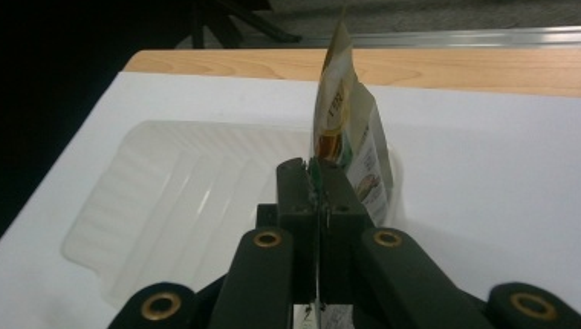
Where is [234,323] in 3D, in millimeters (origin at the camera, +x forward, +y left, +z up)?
(49, 8, -24)

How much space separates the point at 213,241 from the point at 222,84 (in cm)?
22.2

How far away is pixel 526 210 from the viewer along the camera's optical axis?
0.211 meters

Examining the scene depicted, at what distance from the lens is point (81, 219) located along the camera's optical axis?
25.5 centimetres

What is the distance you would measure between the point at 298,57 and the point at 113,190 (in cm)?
25.5

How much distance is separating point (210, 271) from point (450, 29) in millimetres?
1187

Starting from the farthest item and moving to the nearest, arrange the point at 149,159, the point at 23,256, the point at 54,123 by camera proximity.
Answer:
the point at 54,123
the point at 23,256
the point at 149,159

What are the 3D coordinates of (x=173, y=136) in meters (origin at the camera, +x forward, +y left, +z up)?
(0.280, 0.100, 0.023)

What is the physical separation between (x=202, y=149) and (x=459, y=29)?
1131 mm

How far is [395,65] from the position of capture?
0.335 metres

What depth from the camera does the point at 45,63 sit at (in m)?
0.834

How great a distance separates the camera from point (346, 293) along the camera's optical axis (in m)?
0.080

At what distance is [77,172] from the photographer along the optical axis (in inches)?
18.26

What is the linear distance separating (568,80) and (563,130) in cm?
6.2

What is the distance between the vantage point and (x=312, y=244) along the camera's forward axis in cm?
7.9

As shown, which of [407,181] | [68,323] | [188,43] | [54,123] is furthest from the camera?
[188,43]

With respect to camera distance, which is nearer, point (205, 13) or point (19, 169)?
point (19, 169)

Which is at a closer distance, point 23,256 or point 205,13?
point 23,256

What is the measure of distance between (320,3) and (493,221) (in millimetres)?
1470

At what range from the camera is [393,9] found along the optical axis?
1.279 meters

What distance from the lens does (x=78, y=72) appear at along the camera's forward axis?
3.008 ft

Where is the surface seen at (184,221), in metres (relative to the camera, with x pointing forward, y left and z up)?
(0.267, 0.087, -0.046)

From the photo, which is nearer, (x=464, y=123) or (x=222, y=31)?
(x=464, y=123)
